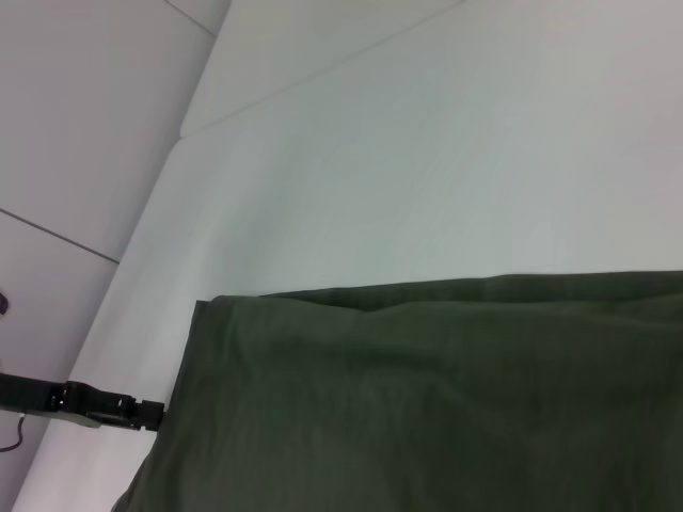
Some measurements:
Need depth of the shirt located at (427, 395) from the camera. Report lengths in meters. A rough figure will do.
Its depth is about 0.35m.
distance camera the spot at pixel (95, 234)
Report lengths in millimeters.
Approximately 928mm.
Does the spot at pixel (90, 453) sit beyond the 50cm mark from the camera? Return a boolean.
true
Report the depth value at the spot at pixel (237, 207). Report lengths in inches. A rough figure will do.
Close to 27in.
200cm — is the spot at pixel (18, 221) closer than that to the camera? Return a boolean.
true
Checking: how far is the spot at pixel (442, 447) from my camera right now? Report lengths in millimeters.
That's 327mm.
